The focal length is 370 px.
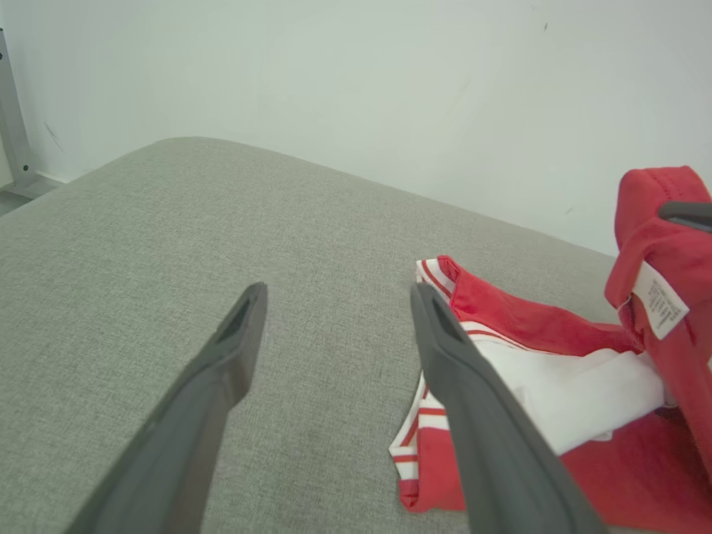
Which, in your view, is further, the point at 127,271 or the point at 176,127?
the point at 176,127

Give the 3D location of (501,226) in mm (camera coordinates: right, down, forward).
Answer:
(175, -49, 445)

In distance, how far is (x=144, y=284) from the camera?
0.235 m

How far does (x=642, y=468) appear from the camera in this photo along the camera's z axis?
209 millimetres

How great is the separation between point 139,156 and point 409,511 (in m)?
0.428

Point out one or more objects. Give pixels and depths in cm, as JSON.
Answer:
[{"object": "white care label", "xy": [661, 298], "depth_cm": 17.7}]

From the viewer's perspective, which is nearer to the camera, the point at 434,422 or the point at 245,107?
the point at 434,422

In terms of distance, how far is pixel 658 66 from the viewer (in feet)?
1.679

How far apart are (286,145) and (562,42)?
1.471ft

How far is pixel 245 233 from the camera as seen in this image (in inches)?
11.68

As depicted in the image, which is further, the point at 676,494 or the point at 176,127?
the point at 176,127

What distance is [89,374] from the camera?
0.185 meters

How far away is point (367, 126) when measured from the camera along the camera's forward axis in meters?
0.602

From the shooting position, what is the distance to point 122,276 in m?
0.236

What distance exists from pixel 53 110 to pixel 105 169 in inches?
18.78

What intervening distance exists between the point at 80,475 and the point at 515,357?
0.779 feet

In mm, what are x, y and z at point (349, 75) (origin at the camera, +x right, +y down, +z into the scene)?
(-10, -305, 563)

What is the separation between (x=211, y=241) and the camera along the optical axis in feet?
0.925
